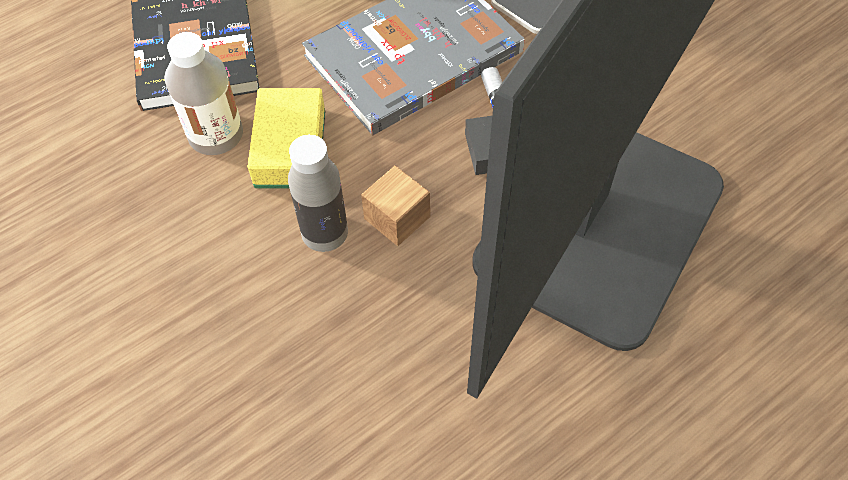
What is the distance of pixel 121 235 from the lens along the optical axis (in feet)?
2.669

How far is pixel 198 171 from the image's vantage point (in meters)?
0.850

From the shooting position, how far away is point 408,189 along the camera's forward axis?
78.4cm

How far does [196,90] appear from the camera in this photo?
2.568 feet

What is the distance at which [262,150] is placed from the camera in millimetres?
818

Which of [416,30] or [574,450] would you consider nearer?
[574,450]

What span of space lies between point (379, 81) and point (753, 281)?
40.4 cm

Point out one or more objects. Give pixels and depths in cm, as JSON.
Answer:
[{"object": "bottle", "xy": [202, 96], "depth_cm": 78.7}, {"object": "book", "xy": [409, 55], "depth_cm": 89.9}]

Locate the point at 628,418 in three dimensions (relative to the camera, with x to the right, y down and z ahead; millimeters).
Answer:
(168, 147, 719)

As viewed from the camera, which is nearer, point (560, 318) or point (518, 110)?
point (518, 110)

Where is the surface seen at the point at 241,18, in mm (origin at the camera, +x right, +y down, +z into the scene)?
(-194, -235, 930)

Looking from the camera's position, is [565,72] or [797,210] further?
[797,210]

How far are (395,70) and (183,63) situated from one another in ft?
0.722

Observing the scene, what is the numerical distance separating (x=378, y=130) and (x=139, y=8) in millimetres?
303

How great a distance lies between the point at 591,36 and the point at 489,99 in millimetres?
504

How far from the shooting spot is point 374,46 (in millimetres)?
906

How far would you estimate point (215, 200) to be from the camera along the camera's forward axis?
83.3 cm

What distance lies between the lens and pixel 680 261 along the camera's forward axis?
2.568 feet
